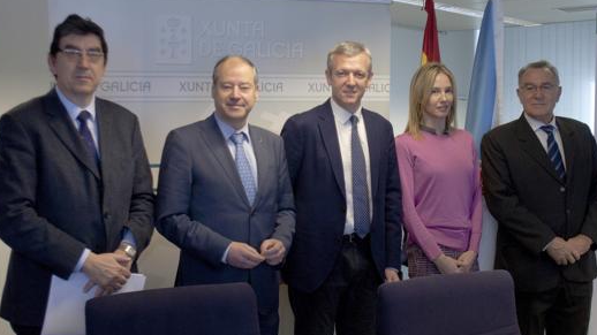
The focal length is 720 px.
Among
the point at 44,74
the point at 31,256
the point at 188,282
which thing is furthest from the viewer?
the point at 44,74

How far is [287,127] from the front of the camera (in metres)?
2.99

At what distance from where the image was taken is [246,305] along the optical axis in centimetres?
188

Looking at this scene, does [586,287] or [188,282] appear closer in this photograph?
[188,282]

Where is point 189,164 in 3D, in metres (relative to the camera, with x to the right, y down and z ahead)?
(-0.39, -0.01, 2.62)

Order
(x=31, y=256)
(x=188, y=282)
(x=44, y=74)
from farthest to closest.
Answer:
(x=44, y=74), (x=188, y=282), (x=31, y=256)

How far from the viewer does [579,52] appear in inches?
312

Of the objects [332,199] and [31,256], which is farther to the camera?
[332,199]

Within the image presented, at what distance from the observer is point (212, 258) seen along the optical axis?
255cm

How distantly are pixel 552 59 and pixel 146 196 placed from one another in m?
6.68

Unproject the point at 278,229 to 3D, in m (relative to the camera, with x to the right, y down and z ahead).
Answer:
(-0.08, 0.23, 2.72)

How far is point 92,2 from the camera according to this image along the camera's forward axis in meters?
3.18

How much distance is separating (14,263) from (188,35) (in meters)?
1.38

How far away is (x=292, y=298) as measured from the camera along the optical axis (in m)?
2.97

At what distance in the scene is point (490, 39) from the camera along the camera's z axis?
3875mm

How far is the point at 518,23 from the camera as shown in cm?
798

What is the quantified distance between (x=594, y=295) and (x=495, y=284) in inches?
73.9

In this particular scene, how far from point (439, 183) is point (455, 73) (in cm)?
618

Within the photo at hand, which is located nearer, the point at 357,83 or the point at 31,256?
the point at 31,256

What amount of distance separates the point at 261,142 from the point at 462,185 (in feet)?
3.02

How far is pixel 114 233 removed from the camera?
94.8 inches

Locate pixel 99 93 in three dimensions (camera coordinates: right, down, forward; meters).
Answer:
(-0.88, -0.33, 3.21)

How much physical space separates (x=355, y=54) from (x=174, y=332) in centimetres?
157
